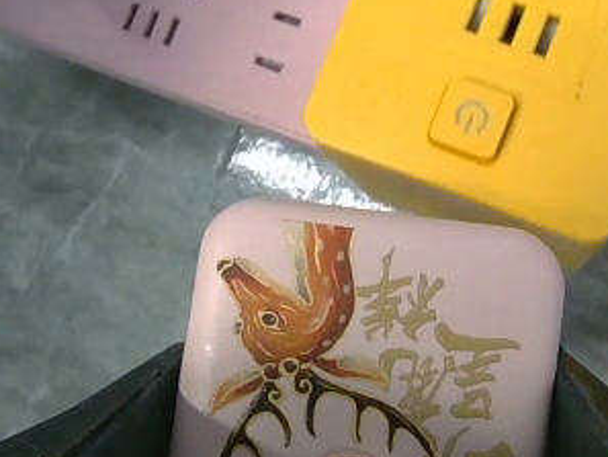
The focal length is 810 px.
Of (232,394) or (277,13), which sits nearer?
(232,394)

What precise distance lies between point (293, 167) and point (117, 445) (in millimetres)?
155

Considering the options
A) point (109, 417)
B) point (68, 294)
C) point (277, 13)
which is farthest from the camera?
point (68, 294)

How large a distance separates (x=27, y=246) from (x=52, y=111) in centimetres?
4.9

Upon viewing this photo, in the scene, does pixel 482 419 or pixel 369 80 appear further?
pixel 369 80

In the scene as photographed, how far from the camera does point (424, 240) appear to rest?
0.394ft

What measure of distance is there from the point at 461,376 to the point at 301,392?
24 mm

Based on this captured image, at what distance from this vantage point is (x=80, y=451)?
0.320 ft

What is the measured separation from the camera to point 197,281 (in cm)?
12.6

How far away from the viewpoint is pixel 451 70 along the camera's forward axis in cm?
14.0

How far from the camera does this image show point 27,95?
0.282m

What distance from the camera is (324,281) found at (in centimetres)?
12.1

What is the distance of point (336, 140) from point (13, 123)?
17.7cm

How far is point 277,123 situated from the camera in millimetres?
211

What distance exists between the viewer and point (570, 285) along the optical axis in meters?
0.228

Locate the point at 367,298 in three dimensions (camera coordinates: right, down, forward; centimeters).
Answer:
(1.0, 1.0, 12.0)

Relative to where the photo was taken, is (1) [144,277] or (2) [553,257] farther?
(1) [144,277]

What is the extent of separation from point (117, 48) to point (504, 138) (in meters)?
0.127

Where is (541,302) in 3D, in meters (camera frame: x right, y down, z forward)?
(0.035, 0.011, 0.117)

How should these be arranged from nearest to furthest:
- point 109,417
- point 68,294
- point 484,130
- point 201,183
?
point 109,417 < point 484,130 < point 201,183 < point 68,294

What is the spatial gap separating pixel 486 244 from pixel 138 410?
0.056 meters

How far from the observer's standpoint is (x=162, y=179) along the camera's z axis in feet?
0.885

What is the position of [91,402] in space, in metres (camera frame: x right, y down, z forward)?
(-0.030, 0.025, 0.116)
